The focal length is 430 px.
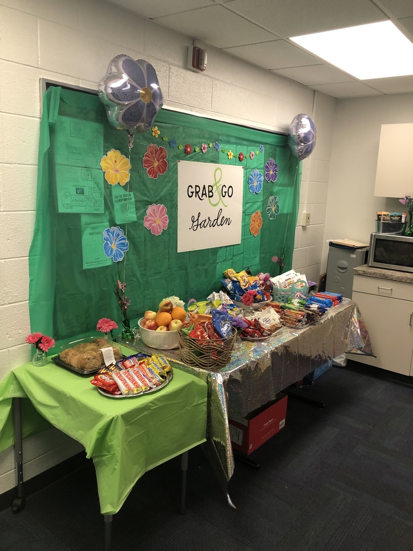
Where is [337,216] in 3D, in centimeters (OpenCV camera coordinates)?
(128, -57, 418)

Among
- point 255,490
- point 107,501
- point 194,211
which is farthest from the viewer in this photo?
point 194,211

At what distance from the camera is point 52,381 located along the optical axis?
180 centimetres

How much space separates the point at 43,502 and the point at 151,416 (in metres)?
0.92

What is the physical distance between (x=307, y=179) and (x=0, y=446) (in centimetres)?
311

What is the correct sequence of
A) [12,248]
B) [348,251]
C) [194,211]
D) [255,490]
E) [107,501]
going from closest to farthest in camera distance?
[107,501], [12,248], [255,490], [194,211], [348,251]

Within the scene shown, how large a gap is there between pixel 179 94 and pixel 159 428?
182cm

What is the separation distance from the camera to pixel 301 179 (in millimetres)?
3740

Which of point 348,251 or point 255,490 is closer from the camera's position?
point 255,490

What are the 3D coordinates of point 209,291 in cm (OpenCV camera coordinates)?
(2, 11, 293)

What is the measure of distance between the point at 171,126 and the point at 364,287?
2.11 metres

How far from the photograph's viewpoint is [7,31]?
67.7 inches

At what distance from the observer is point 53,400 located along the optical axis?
70.2 inches

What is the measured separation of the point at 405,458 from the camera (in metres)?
2.55

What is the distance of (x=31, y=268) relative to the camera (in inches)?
76.5

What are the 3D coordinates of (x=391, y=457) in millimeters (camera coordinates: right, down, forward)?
(1104, 1084, 2557)

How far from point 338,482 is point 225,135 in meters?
2.18

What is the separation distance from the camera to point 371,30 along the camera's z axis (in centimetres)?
225

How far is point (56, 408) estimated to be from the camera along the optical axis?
1.76m

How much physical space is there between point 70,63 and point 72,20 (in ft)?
0.59

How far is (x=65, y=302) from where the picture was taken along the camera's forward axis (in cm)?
209

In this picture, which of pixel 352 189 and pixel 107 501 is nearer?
pixel 107 501

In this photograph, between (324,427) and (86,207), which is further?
(324,427)
